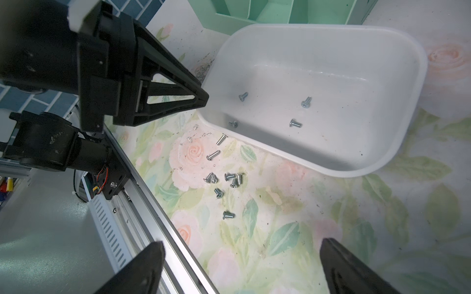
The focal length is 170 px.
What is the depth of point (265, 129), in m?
0.27
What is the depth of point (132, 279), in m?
0.07
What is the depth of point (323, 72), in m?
0.26
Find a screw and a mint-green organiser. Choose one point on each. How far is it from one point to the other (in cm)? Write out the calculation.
Screw: pixel (293, 123), depth ≈ 24.9 cm
Mint-green organiser: pixel (223, 15), depth ≈ 32.2 cm
Difference across the image ≈ 23.5 cm
Depth difference = 32.2 − 24.9 = 7.3 cm
Total distance = √(difference across the image² + depth difference²) = √(23.5² + 7.3²) = 24.6 cm
